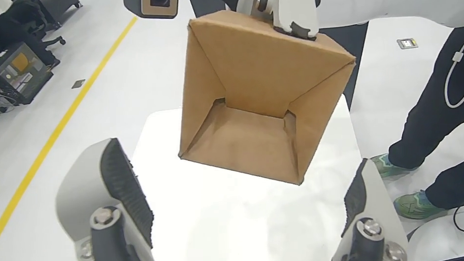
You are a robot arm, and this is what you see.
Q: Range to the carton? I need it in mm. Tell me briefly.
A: Measured from the camera, the carton is 135mm away.
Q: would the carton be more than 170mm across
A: no
